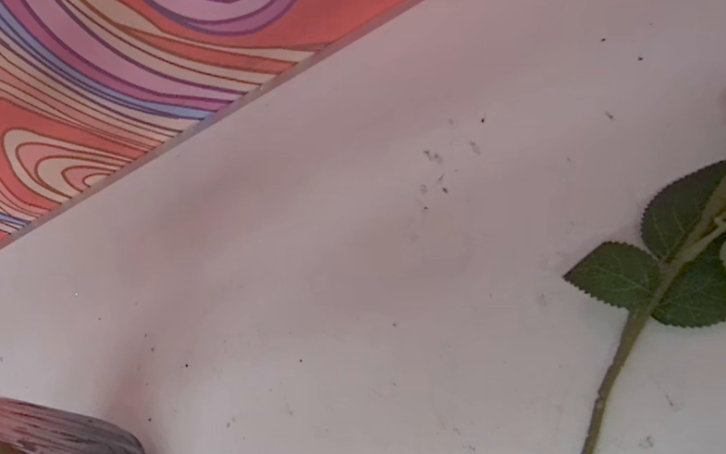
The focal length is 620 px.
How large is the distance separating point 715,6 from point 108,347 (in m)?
0.477

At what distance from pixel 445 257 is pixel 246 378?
0.157 meters

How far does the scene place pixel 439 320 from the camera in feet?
1.400

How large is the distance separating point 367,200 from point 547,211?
0.118 metres

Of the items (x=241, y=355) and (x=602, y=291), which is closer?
(x=602, y=291)

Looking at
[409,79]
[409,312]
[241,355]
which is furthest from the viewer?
[409,79]

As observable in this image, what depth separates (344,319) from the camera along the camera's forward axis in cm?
45.2

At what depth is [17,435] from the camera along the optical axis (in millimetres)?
340

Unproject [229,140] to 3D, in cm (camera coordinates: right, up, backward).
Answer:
(-13.0, 8.0, -60.9)

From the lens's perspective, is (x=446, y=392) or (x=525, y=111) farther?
(x=525, y=111)

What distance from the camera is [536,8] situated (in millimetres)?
526

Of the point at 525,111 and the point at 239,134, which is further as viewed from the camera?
the point at 239,134

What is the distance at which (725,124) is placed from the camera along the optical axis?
42.6 centimetres

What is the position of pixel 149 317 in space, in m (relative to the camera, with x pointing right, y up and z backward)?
(-0.187, -0.077, -0.531)

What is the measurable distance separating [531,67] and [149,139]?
15.03 inches

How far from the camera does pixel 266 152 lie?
57.6 cm

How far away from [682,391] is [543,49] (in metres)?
0.233

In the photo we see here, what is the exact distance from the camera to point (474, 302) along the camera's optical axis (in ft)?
1.390

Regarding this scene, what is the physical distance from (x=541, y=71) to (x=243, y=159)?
0.785 ft

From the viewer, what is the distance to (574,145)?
45.3cm

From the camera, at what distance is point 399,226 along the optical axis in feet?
1.553

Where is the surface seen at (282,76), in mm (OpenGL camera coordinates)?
(-83, 142, -643)

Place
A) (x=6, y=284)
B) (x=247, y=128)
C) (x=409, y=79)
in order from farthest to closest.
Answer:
1. (x=6, y=284)
2. (x=247, y=128)
3. (x=409, y=79)
